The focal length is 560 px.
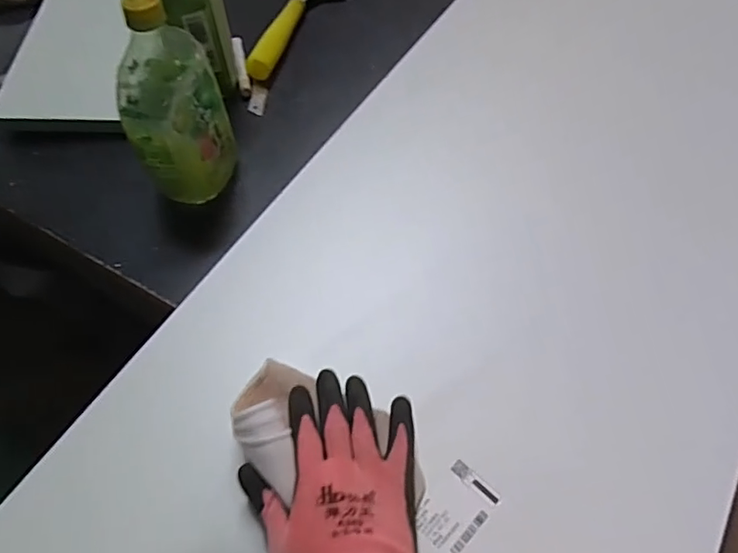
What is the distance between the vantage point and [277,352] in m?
0.525

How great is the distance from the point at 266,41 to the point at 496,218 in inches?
13.28

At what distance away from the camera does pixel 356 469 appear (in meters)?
0.360

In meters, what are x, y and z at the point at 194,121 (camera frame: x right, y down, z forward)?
(-0.153, -0.136, 0.483)

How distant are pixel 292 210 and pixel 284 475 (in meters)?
0.268

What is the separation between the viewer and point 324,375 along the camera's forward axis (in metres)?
0.418

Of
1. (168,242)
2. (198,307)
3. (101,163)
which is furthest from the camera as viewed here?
(101,163)

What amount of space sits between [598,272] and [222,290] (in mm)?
404

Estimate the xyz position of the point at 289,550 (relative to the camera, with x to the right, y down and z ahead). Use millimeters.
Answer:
(-46, 159, 324)

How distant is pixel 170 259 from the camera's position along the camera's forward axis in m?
0.521

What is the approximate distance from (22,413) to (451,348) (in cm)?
102.2

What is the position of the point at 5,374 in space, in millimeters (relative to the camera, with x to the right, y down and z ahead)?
(-788, 212, 1170)

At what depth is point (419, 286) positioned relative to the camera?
608 mm

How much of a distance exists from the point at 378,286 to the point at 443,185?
0.136 meters

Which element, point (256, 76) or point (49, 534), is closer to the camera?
point (49, 534)

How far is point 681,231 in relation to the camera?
621 mm

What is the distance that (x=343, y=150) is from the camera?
1.899 ft

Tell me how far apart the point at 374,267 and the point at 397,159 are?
120 millimetres

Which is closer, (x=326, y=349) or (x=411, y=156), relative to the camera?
(x=326, y=349)

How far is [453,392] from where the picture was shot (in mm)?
598

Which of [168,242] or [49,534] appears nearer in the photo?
[49,534]

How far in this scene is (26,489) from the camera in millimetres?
392

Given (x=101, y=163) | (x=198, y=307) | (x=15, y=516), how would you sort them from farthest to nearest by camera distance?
(x=101, y=163), (x=198, y=307), (x=15, y=516)
